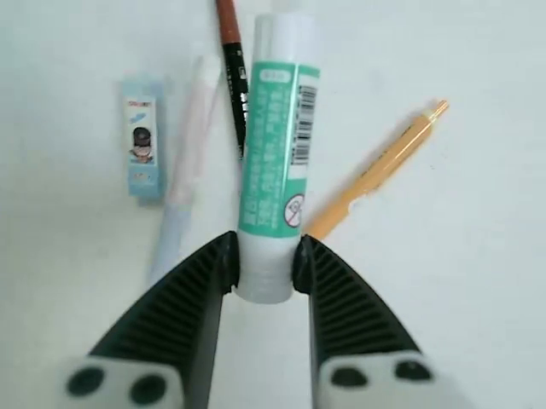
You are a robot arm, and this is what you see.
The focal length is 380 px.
est. distance the white glue stick at (273, 145) to the brown pen at (232, 68) = 9.2 centimeters.
which nearer the white glue stick at (273, 145) vs the eraser at (143, 141) = The white glue stick.
the orange pen at (375, 175) camera depth = 20.9 centimeters.
the surface at (396, 65) depth from viewpoint = 20.0 centimeters.
estimated depth of the brown pen at (232, 68) = 19.6 centimeters.
depth to the pale pen at (183, 187) = 20.7 centimeters.
